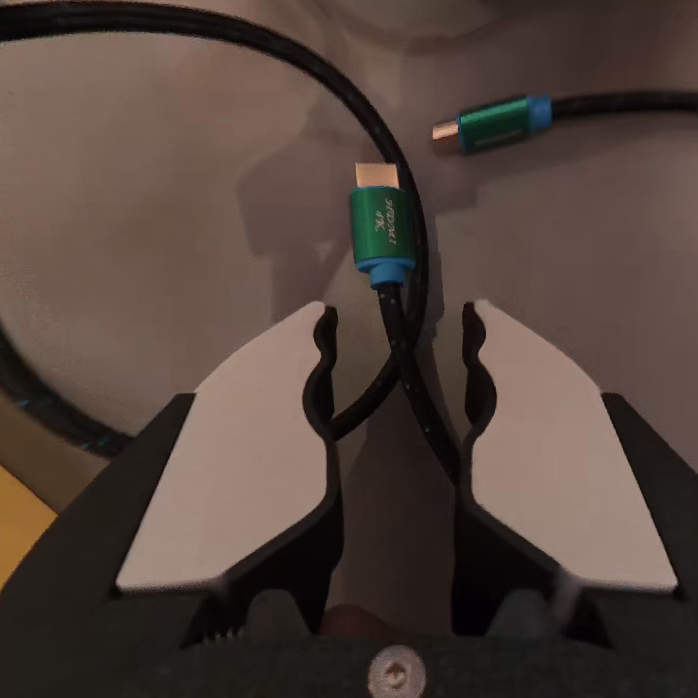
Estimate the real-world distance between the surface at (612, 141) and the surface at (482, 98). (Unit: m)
0.055

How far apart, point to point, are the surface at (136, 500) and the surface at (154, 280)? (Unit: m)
0.164

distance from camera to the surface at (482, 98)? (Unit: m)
0.188

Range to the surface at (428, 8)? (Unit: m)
0.212

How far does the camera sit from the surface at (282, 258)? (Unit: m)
0.201

